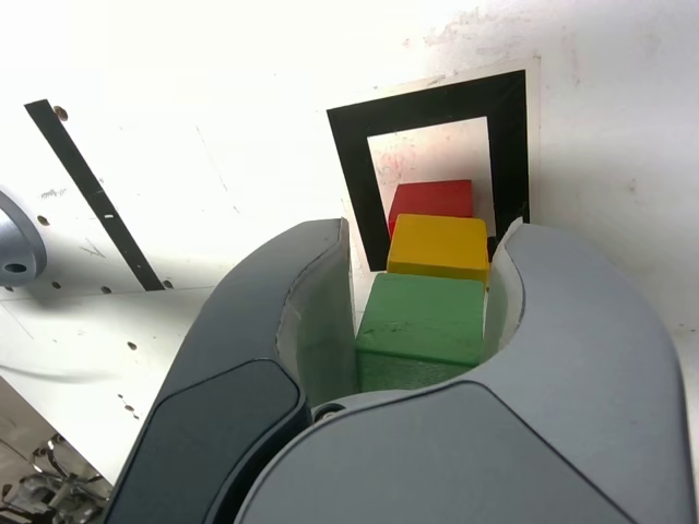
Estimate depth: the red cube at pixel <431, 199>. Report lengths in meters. Roughly 0.22 m.
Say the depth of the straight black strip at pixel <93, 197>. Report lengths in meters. Roughly 0.29 m.
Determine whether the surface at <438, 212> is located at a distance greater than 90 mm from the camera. Yes.
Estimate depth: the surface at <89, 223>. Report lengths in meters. Roughly 0.31 m.
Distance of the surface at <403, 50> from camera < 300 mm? Yes.
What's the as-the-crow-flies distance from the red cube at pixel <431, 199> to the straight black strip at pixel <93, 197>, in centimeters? Roughly 23 cm.
